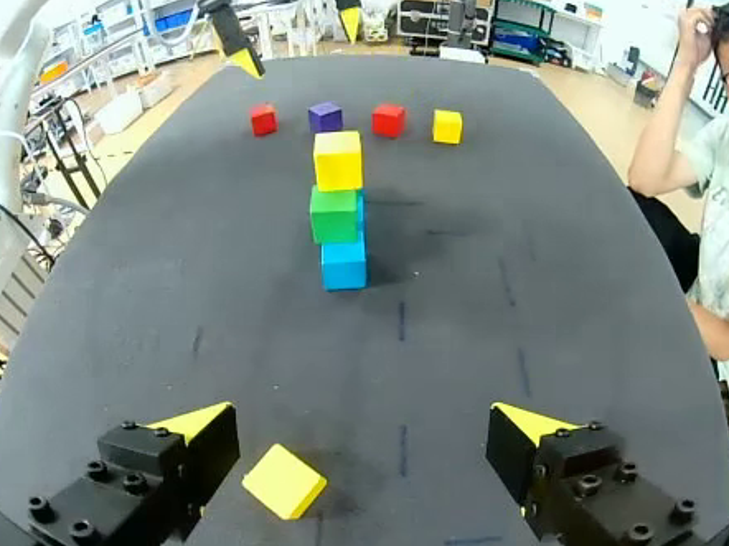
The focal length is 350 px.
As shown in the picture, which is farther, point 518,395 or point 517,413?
point 518,395

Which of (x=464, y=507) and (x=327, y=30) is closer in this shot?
(x=464, y=507)

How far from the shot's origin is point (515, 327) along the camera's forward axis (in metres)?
0.228

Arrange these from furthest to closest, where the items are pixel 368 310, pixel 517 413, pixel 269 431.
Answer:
pixel 368 310 → pixel 269 431 → pixel 517 413

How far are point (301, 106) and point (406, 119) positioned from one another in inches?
6.20

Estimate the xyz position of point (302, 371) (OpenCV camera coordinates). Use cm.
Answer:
(-4.0, 6.3, 21.5)

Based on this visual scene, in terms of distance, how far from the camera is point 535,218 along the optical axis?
0.299 metres

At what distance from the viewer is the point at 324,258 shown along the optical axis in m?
0.238

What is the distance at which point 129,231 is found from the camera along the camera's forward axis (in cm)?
31.3

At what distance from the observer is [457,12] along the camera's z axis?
1784mm

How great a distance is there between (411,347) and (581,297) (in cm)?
14.7

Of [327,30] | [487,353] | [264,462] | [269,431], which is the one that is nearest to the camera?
[264,462]

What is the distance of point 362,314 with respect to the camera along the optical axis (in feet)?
0.792

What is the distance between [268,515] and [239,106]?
0.536 m

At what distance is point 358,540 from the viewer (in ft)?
0.486

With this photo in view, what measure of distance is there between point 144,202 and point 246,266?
0.632 feet

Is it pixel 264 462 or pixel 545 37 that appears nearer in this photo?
pixel 264 462

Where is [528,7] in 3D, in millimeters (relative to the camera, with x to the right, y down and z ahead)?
(1643, -2774, 2515)

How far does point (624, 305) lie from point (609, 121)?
2695 mm

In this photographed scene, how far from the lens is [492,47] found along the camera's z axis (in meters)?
2.668

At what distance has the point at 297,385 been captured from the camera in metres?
0.209

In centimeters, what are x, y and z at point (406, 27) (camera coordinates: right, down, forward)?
(35.2, -221.1, 254.6)

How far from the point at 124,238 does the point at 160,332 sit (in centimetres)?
14.7
